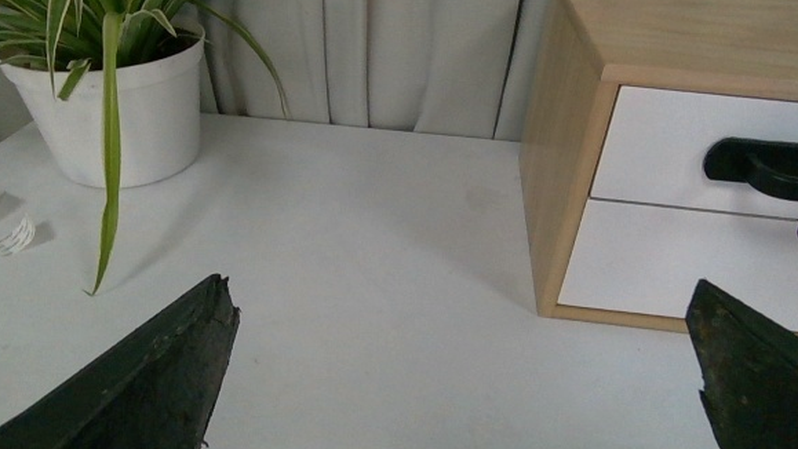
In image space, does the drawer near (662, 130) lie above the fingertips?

Yes.

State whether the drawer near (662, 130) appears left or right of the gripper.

Right.

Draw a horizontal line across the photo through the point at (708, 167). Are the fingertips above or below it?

Below.

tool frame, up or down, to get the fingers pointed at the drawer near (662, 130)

Down.

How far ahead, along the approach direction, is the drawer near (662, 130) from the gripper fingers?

23.6 cm.

